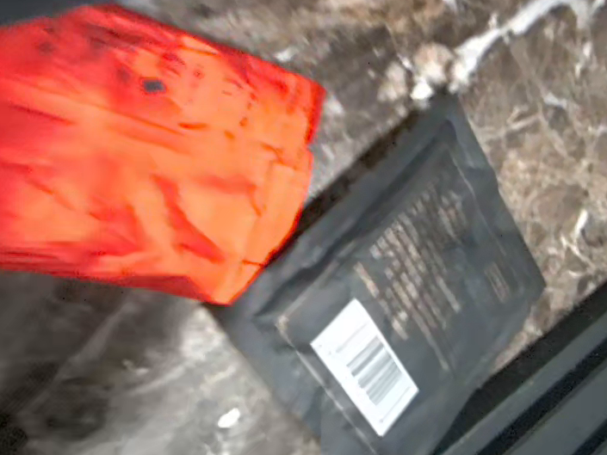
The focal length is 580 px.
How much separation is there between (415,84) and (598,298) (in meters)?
0.11

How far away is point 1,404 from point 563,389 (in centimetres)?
17.6

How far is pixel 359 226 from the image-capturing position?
15.4cm

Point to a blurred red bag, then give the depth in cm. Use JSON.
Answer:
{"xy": [5, 152], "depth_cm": 10.8}

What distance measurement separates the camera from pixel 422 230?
16.5 centimetres

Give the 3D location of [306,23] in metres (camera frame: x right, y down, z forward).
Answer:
(0.001, -0.048, 0.141)

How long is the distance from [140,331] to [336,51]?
0.08 meters

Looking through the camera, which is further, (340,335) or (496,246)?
(496,246)

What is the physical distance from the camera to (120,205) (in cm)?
11.9

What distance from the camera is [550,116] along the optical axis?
18.3 cm

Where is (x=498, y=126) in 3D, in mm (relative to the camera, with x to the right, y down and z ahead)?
(62, -30, 174)

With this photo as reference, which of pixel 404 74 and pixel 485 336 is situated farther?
pixel 485 336

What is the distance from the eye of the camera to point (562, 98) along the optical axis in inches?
7.25

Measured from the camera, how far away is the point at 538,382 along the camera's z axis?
20.0 cm

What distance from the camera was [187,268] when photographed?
131 millimetres

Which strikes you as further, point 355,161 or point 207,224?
point 355,161

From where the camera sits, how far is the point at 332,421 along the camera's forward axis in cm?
16.0

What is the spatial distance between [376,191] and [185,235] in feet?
0.18

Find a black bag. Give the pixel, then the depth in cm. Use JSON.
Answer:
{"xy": [396, 286], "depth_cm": 16.2}
